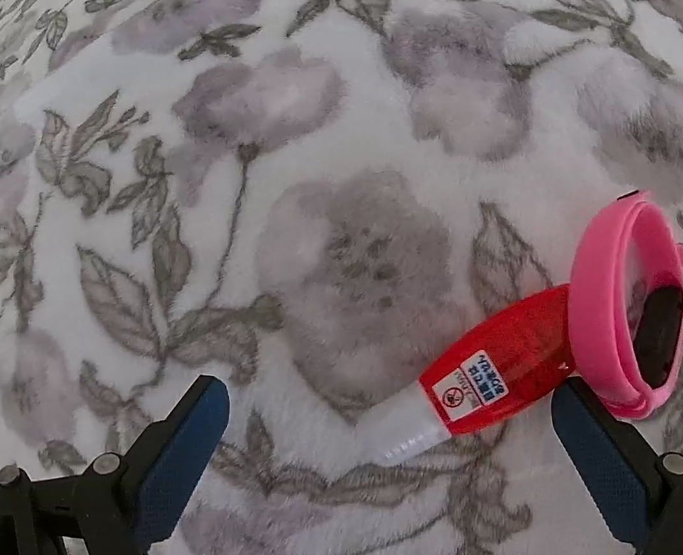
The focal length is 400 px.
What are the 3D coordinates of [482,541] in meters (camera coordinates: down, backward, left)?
(0.091, -0.108, -0.045)

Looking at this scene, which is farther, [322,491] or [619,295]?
[322,491]

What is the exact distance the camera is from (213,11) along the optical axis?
14.1cm

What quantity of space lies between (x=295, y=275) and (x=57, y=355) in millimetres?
116

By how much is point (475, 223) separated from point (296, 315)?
0.210 ft

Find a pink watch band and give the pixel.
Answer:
(629, 301)

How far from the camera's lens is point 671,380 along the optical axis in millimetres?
81

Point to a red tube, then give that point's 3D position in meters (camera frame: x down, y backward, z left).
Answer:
(480, 374), at (0.026, -0.098, -0.036)

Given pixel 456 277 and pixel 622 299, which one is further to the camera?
pixel 456 277

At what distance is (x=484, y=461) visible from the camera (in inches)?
4.40

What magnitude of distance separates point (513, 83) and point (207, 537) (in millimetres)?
203

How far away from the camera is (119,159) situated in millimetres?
144

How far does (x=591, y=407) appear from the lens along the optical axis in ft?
0.263

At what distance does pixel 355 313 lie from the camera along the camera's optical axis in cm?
12.3

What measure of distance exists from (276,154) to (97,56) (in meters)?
0.116

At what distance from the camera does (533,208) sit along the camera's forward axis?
11.8 centimetres

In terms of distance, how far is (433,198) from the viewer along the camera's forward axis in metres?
0.123

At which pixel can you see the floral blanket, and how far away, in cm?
(325,114), 13.2 cm

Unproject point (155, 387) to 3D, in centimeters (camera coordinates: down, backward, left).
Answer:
(4.0, -13.1, 6.9)
